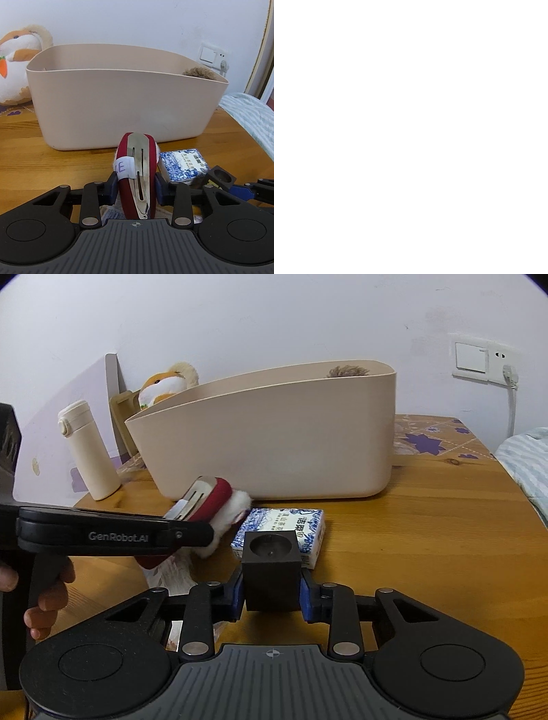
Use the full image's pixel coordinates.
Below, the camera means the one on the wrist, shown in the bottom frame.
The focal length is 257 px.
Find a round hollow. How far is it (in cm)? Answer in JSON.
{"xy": [271, 546], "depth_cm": 13.6}
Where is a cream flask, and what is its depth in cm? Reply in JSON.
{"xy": [89, 452], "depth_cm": 34.1}
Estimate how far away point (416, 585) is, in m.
0.15
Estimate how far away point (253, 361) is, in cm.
45.9
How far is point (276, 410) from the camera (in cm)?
18.7
